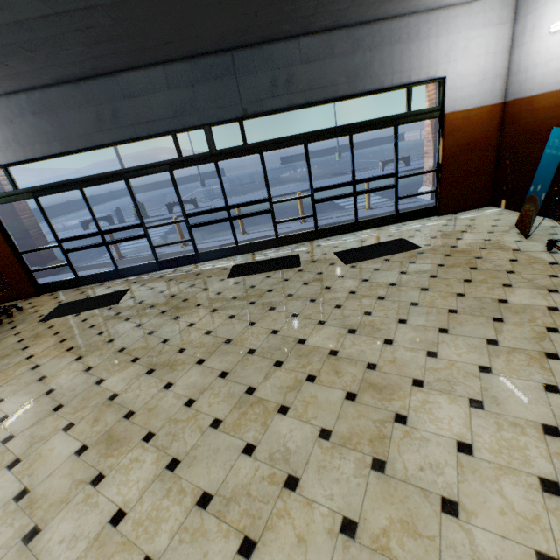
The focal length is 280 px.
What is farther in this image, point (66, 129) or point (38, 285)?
point (38, 285)

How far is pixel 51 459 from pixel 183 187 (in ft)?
155

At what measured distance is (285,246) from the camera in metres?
6.96

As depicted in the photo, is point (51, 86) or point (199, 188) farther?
point (199, 188)

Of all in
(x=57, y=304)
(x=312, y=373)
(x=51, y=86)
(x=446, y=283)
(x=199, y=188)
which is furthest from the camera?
(x=199, y=188)

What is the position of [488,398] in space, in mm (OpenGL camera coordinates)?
(1709, -971, -2293)

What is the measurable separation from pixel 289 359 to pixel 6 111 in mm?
7096

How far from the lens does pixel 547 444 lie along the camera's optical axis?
1.91 metres

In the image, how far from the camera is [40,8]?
3.08m

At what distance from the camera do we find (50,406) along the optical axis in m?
3.17

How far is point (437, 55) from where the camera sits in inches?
219

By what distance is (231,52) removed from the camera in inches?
208

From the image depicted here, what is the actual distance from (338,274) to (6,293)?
7.89m

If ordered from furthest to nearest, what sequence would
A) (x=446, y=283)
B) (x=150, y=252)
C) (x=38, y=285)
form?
(x=150, y=252), (x=38, y=285), (x=446, y=283)

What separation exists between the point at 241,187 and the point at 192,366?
24.3 metres

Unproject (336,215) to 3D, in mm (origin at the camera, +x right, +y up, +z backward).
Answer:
(1792, 2042, -8891)

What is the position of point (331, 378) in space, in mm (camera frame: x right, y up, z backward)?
(511, -982, -2793)

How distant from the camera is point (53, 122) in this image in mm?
5492

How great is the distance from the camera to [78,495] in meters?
2.18

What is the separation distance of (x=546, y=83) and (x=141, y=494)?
27.5ft

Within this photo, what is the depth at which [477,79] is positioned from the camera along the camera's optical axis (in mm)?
5785

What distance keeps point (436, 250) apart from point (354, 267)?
1.52 m

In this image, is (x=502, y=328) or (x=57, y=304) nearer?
(x=502, y=328)
